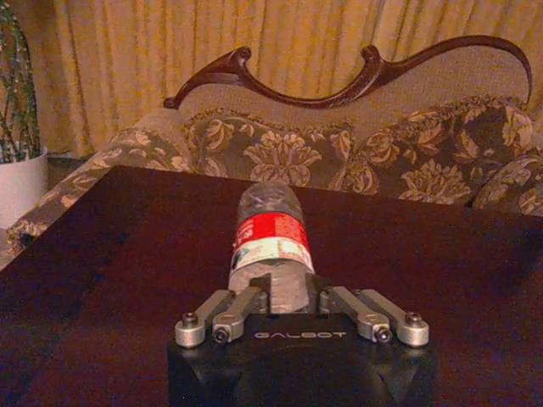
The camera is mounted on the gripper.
nearer the camera, the floral sofa at (355, 157) or the spot at (141, 388):
The spot at (141, 388).
depth difference (the spot at (381, 27) farther than the spot at (367, 96)):
32 cm.
the spot at (491, 150) range from camera:
135 cm.
viewer distance to the spot at (523, 96):
153 cm.
estimated depth of the spot at (474, 283):
33 cm.
depth to the spot at (21, 356):
21 cm.
point-to-point distance the spot at (381, 27)–the floral sofa at (355, 157):
95 cm.
